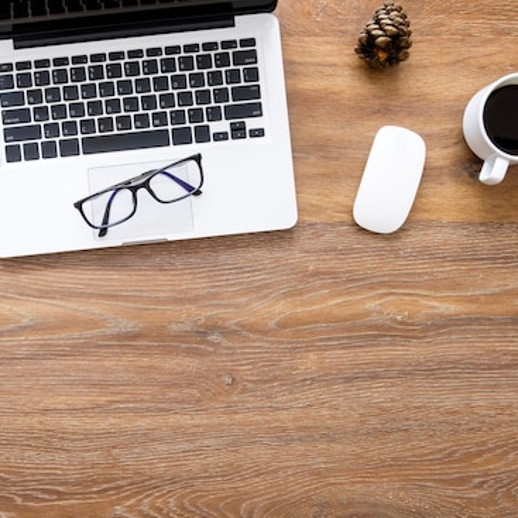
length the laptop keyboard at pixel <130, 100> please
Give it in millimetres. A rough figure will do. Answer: 267
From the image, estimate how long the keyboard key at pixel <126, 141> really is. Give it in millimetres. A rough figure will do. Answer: 89
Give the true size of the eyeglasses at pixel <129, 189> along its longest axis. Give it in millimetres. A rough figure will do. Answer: 130
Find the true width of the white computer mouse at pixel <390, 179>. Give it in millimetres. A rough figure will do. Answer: 57
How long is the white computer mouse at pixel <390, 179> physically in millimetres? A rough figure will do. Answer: 111
